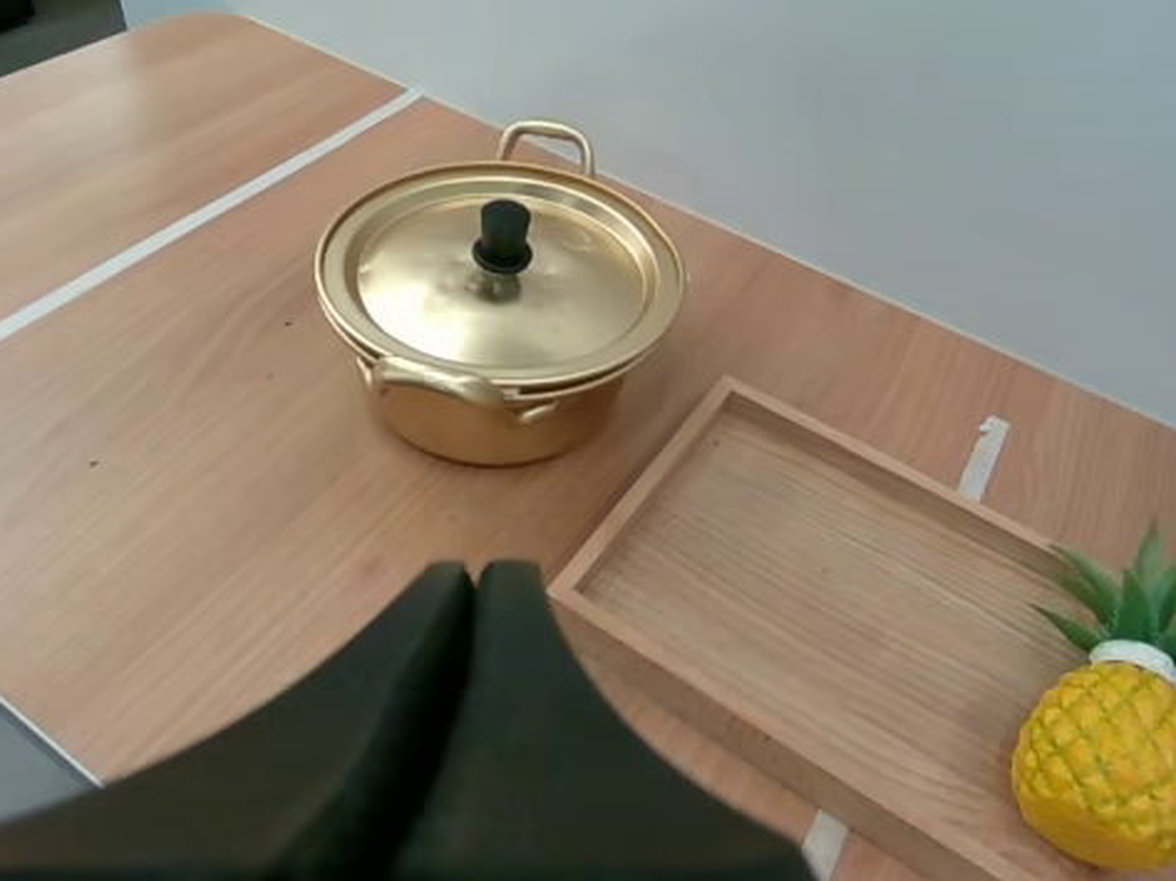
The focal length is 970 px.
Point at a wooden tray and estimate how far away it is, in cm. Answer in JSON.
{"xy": [817, 604], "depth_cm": 40.8}
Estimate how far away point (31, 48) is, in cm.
208.1
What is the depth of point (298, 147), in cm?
63.5
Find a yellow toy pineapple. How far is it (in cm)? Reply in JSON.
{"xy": [1110, 755], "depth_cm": 31.3}
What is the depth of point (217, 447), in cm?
44.4
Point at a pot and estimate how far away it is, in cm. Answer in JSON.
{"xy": [497, 294], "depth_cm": 43.0}
